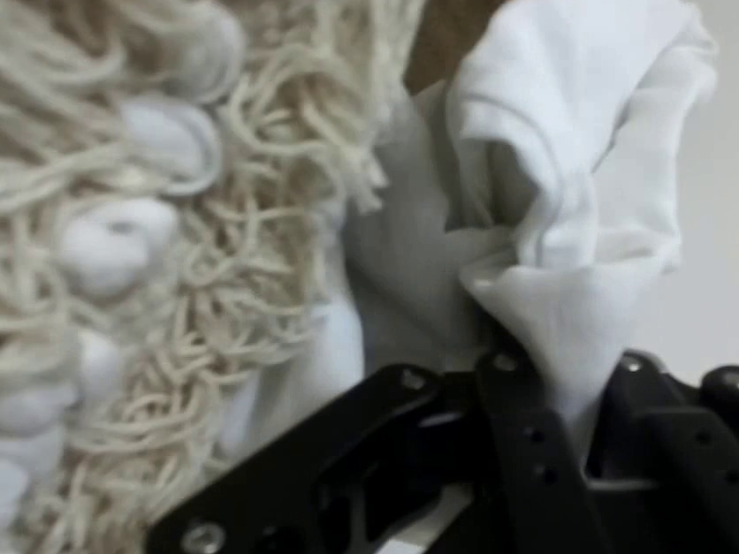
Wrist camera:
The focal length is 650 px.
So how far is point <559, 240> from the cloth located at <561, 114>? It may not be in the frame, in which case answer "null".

The straight-line distance between point <559, 240> and the cloth located at <561, 114> is 2.5 centimeters.

